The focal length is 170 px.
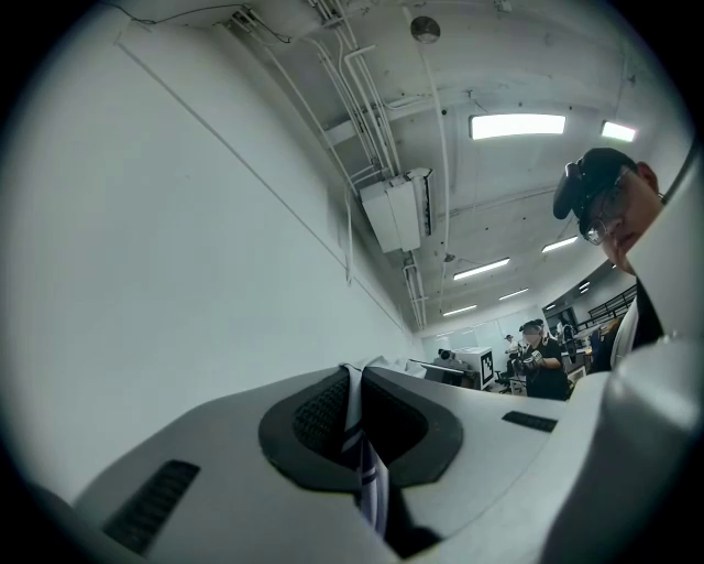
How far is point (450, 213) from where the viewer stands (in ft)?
8.139

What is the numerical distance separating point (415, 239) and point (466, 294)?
518.1 cm

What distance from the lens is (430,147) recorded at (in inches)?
61.24

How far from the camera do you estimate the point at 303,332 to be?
0.615m

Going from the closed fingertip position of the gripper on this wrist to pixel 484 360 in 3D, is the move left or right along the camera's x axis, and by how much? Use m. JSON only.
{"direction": "right", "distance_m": 0.213}

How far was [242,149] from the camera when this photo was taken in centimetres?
49.9

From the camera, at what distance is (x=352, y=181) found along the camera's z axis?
162.3cm

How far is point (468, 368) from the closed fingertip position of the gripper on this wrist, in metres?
0.244

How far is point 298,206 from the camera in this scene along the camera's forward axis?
2.730 ft

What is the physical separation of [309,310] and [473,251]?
422.4cm

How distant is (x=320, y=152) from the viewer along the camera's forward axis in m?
1.289

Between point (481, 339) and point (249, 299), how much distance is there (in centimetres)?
695.8

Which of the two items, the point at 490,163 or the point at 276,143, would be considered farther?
the point at 490,163

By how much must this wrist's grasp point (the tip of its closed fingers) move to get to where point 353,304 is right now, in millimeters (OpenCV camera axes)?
(-3, 103, 1091)

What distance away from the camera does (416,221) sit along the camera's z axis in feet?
5.990

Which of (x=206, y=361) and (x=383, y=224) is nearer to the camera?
(x=206, y=361)

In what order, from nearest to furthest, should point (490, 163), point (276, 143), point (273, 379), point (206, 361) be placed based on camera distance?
point (206, 361) → point (273, 379) → point (276, 143) → point (490, 163)

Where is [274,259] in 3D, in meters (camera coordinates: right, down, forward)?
(-0.291, -0.088, 0.580)

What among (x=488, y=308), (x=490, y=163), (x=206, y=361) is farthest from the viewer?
(x=488, y=308)

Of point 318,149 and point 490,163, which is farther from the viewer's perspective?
point 490,163

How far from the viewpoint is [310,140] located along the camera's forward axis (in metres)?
1.168

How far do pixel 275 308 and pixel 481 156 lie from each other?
2.877 m

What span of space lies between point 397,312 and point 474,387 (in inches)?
128.89

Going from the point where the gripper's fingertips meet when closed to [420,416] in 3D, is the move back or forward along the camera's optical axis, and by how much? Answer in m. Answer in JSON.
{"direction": "back", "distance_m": 0.053}

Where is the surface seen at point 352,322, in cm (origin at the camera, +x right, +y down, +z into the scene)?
(-0.3, 26.2, 109.4)

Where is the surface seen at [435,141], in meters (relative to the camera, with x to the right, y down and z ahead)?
(0.966, -1.668, 1.489)

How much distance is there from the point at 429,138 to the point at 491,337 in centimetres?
640.7
